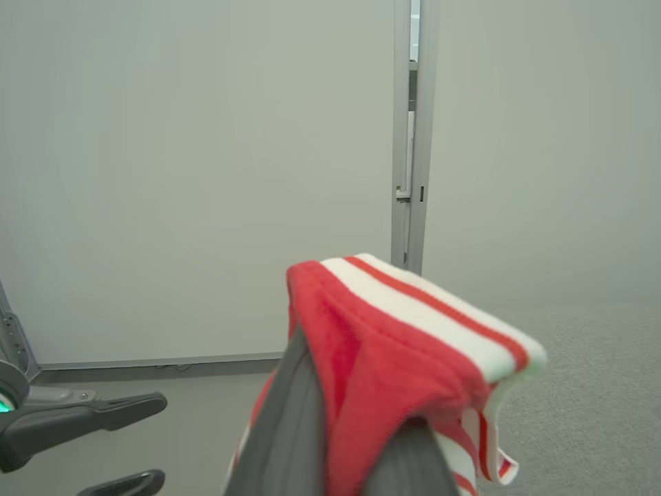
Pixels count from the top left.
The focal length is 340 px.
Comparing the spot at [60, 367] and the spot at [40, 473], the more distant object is the spot at [60, 367].
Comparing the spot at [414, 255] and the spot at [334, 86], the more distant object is the spot at [414, 255].
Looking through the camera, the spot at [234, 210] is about 0.759 metres away.
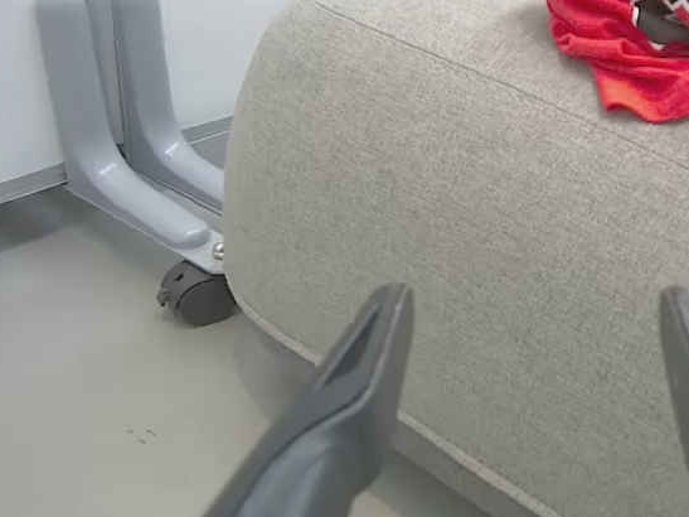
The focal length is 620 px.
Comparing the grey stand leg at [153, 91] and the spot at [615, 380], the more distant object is the grey stand leg at [153, 91].
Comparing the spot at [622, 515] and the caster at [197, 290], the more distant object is the caster at [197, 290].
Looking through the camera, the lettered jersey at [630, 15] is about 0.260 metres away.
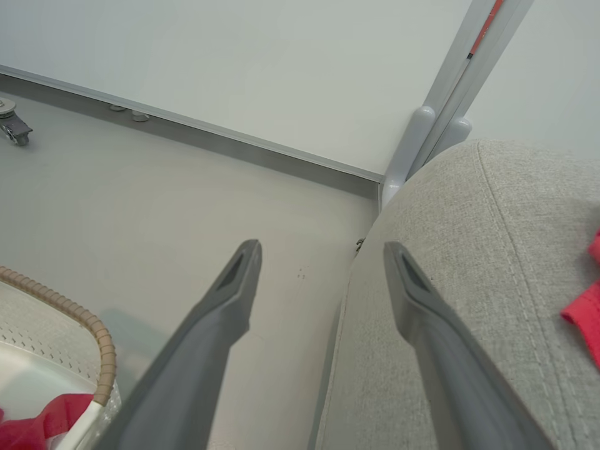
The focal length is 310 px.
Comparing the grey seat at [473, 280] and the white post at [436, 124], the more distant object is the white post.
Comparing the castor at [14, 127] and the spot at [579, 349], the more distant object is the castor at [14, 127].
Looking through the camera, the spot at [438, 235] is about 0.200 metres away.
